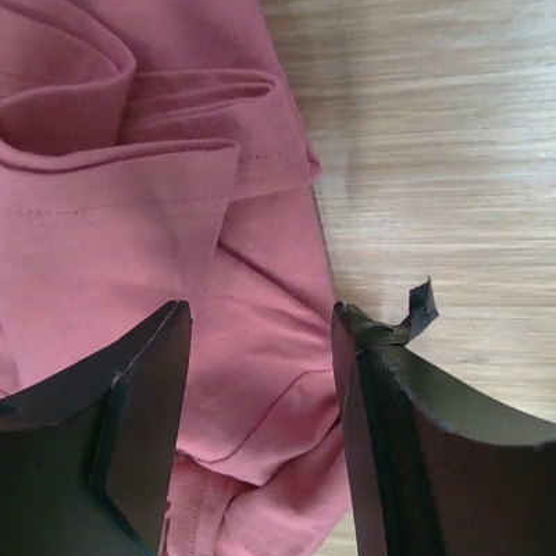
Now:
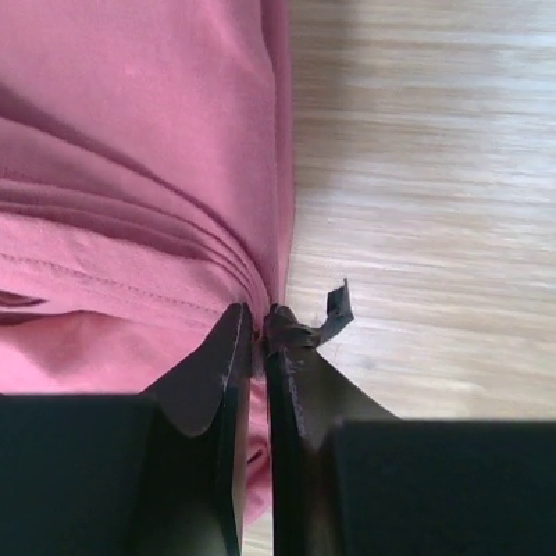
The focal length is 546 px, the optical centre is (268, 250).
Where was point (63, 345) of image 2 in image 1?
hidden
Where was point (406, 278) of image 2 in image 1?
[519, 256]
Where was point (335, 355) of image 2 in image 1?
[441, 353]
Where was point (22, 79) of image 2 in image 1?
hidden
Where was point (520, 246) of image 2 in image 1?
out of view
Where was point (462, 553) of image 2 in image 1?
on the gripper
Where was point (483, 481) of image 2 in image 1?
on the gripper
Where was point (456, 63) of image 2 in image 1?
out of view
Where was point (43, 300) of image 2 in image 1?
hidden
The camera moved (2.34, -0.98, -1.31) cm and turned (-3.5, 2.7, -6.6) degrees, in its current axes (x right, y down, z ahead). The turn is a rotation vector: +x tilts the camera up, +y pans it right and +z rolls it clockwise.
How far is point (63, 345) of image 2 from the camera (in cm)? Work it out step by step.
Match in image 1: hidden, so can't triangulate
Estimated depth: about 22.3 cm
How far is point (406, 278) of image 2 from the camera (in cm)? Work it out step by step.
Match in image 1: (519, 256)
Lens distortion: small
Without the rotation = (519, 256) rotated by (3.5, -2.7, 6.6) degrees = (488, 250)
Disparity in x = 488 - 406 = 82 px
Pixels from centre = 488 - 268 = 220 px
Depth = (focal length * move right - pixels from centre * move ahead) / disparity = (546 * 2.34 - 220 * (-1.31)) / 82 = (1277.64 - (-288.2)) / 82 = 1565.84 / 82 = 19.1 cm
